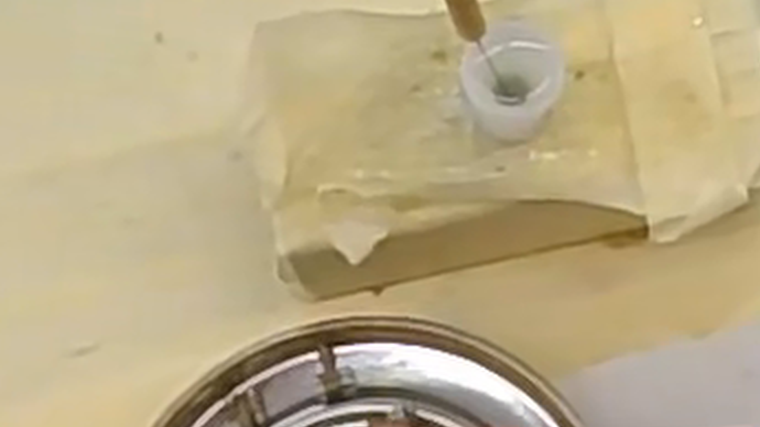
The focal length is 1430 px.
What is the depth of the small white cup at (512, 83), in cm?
20.6
